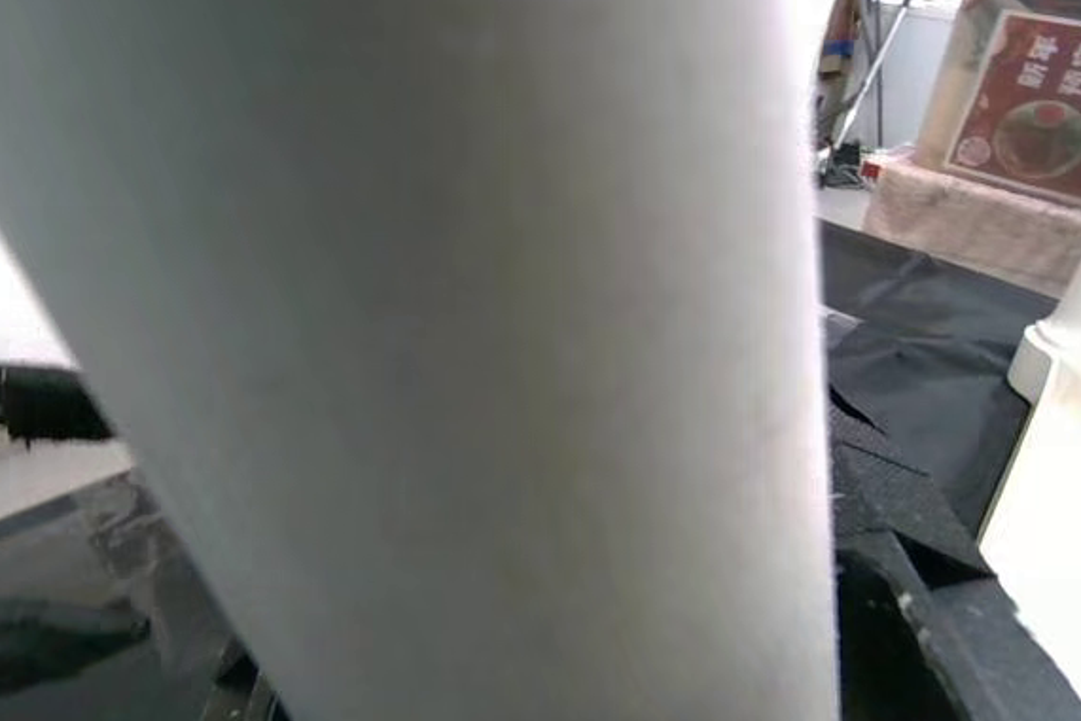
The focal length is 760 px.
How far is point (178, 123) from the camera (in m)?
0.042
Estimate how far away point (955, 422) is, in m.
0.480
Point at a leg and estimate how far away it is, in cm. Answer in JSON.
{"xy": [402, 279], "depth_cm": 4.5}
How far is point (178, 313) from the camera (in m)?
0.048
